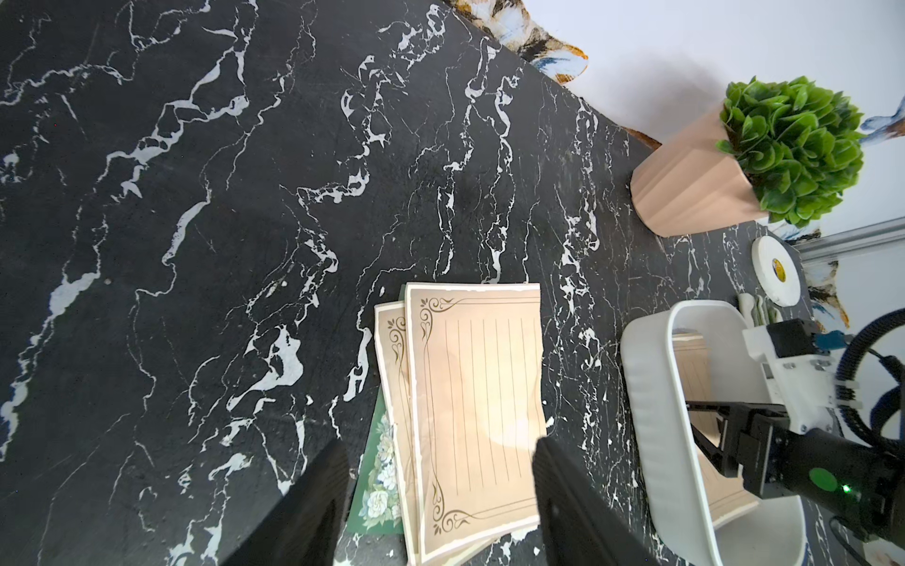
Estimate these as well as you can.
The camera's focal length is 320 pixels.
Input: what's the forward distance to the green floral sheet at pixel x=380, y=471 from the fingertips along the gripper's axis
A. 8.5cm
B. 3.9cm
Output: A
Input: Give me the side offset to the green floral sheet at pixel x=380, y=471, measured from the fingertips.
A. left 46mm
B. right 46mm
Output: A
